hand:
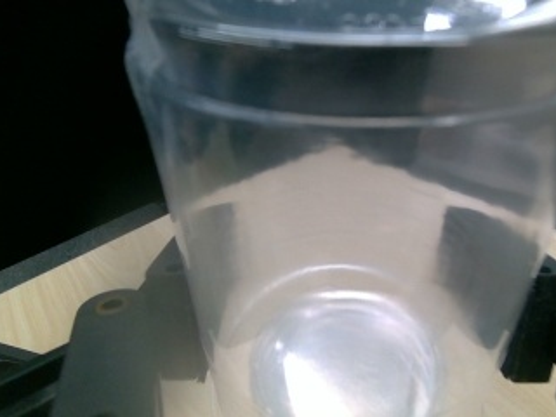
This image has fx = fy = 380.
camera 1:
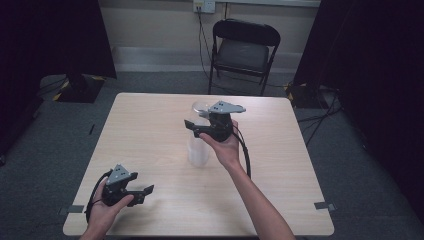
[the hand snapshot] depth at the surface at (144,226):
48.7 centimetres.
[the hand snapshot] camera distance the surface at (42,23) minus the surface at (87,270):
32.6 centimetres.
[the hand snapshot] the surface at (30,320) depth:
38.2 centimetres.
